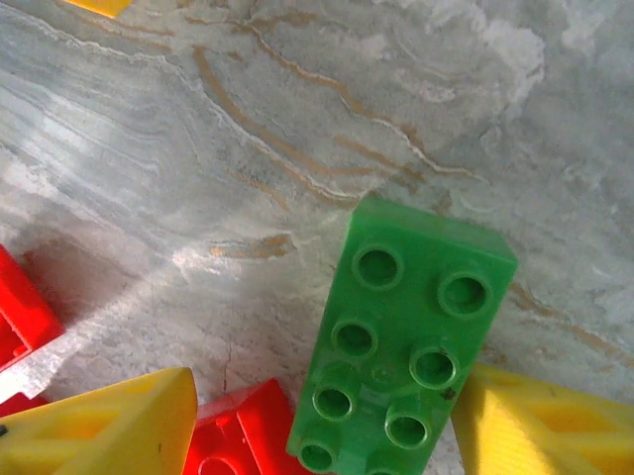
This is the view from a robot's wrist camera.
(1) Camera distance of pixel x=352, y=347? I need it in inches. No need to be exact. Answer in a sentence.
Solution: In this image, the depth of pixel x=352, y=347 is roughly 3 inches.
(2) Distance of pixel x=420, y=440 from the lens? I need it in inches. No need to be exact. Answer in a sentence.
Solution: Along the camera's viewing axis, pixel x=420, y=440 is 3 inches out.
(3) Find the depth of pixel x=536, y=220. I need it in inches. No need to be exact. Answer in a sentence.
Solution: Pixel x=536, y=220 has a depth from the camera of 3 inches.
